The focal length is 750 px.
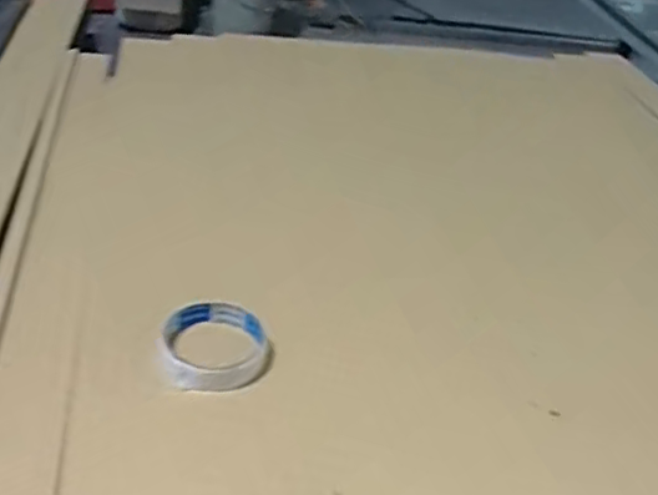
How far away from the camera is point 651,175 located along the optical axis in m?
1.305

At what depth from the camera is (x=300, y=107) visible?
44.46 inches

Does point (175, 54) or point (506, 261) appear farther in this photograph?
point (506, 261)

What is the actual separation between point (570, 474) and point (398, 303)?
71.6cm

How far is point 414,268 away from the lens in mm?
1314

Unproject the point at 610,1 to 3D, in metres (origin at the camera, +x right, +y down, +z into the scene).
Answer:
(0.740, -0.647, 1.956)

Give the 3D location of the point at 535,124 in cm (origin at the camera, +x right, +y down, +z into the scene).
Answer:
(35.3, -21.1, 127.4)

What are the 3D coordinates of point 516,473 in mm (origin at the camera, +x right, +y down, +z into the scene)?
(155, 187, 616)

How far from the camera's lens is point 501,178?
1285 mm

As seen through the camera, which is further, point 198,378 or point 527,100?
point 527,100

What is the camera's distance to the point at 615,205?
4.326 feet

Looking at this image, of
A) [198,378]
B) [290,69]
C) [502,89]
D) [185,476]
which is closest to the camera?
[185,476]

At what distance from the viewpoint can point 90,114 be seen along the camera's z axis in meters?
0.909

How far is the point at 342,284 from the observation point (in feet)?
4.238

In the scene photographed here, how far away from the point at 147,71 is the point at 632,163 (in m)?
0.844

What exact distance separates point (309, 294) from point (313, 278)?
3.2 centimetres

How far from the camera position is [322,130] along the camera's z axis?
1162mm

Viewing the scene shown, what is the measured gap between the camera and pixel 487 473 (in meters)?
0.616

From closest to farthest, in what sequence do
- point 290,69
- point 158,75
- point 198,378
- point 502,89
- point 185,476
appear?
point 185,476, point 198,378, point 158,75, point 290,69, point 502,89

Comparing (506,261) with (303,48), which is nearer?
(303,48)

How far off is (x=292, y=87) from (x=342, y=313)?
0.416m

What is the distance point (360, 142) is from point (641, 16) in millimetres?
1076

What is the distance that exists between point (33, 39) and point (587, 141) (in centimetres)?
91.1
